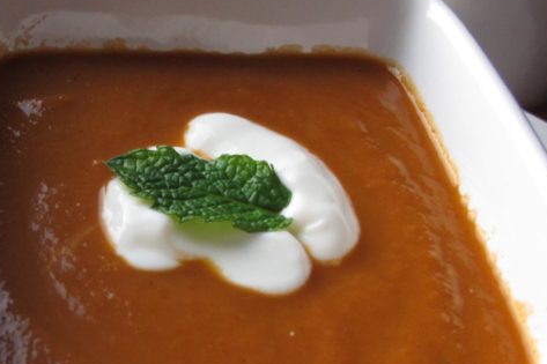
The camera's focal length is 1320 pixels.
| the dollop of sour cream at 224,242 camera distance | 27.1cm |
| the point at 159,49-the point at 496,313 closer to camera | the point at 496,313 |
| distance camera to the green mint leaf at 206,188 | 27.6cm |
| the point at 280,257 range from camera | 26.8cm |
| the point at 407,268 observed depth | 27.5cm |
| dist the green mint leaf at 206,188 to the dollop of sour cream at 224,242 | 1.3cm |
